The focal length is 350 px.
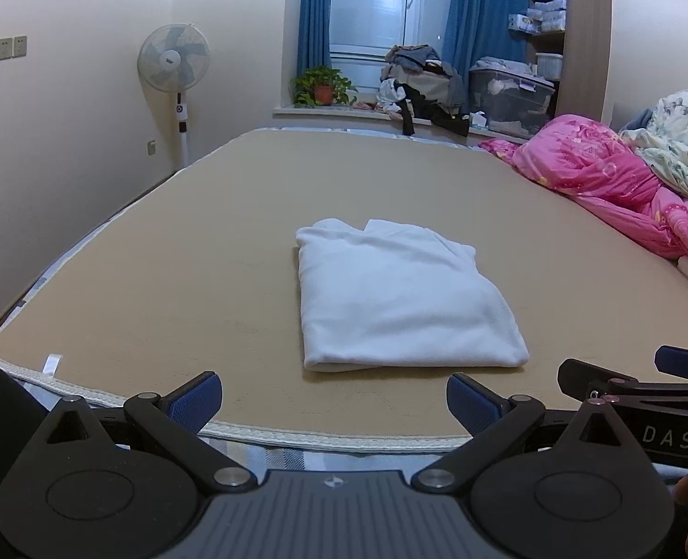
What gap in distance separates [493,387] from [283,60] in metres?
2.202

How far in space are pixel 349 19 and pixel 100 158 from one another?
6.806ft

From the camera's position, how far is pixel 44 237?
1055mm

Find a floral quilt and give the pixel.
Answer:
(682,138)

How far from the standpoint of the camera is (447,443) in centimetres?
27.0

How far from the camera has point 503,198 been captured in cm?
91.2

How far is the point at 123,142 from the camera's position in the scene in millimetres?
1514

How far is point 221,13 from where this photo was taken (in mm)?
1589

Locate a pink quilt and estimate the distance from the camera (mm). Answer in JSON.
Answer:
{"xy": [617, 180], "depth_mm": 896}

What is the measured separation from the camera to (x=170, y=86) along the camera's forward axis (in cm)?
159.6

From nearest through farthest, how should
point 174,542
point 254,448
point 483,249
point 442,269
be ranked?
point 174,542 < point 254,448 < point 442,269 < point 483,249

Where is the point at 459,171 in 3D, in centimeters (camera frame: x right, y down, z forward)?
(39.4, -36.9, 110.4)

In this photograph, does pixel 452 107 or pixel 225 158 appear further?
pixel 452 107

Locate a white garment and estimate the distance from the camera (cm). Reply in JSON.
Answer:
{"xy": [400, 302], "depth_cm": 37.1}

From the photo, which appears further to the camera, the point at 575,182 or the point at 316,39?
the point at 316,39

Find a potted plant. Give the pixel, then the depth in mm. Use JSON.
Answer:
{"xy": [324, 87], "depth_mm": 2171}

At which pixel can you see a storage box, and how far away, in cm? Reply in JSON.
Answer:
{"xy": [509, 96], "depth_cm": 188.3}

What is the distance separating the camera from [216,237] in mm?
554

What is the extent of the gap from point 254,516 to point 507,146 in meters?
1.796

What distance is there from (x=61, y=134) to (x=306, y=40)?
1.861 m

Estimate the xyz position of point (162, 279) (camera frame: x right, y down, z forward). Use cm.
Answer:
(-25.5, -0.2, 44.5)

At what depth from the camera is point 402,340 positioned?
0.343m

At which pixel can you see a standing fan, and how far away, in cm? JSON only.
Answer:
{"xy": [174, 68], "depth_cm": 151.0}
